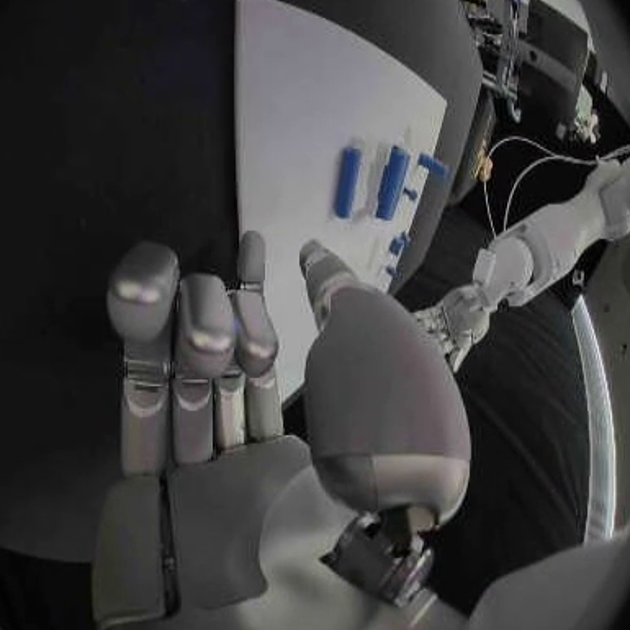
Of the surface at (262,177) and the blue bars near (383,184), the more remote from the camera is the blue bars near (383,184).
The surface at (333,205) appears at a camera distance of 19.3 cm.
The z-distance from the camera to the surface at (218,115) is 8.7 cm.
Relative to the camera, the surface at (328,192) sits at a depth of 17.8 cm.
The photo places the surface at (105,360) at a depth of 9.6 cm.
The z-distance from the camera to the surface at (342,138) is 15.7 cm.
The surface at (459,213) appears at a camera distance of 225.3 cm.
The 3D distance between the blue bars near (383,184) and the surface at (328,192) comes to 6.5 cm.
